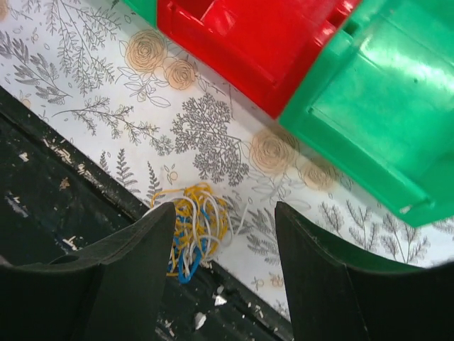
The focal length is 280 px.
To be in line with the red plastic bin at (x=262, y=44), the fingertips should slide 3.0 centimeters right.
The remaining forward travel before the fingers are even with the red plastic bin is 14.8 centimeters.
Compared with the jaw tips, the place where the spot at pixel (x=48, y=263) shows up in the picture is lower.
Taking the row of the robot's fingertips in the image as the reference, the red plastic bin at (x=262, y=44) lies above it.
